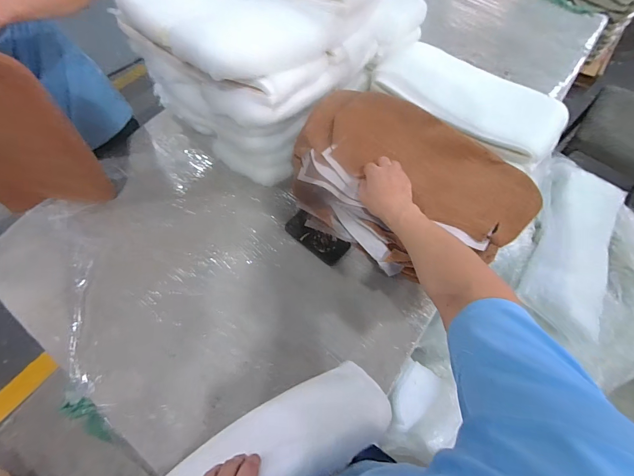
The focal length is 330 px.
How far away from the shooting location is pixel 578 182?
1.12 metres

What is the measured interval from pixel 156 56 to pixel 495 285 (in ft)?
2.72

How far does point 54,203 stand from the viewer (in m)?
0.91

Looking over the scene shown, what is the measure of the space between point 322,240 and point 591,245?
927 millimetres

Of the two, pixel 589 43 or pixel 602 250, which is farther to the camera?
pixel 589 43

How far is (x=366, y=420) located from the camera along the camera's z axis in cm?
49.4

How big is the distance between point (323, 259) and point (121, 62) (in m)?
2.04

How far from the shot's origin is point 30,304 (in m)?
0.76

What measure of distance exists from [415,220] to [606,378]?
3.146ft

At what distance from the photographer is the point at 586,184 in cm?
111.9

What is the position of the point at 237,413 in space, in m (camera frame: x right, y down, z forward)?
(-0.158, 0.351, 0.655)

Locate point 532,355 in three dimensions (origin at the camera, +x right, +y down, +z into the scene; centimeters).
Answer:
(19.2, 10.5, 29.3)

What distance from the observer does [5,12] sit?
0.54 metres

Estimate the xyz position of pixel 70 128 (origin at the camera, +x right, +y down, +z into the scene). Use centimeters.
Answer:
(-47.5, -21.1, 63.2)

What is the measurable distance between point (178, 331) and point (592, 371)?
1.21m

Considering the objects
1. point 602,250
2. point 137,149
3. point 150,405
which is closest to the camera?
point 150,405

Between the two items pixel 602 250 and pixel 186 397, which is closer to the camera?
pixel 186 397

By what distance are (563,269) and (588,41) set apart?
92.7cm

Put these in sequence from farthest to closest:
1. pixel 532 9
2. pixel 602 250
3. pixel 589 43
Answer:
pixel 532 9 > pixel 589 43 > pixel 602 250

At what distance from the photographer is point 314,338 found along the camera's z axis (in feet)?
2.33

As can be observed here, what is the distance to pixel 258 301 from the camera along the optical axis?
0.74 m

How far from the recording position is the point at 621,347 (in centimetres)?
96.4

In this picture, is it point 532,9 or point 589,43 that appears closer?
point 589,43
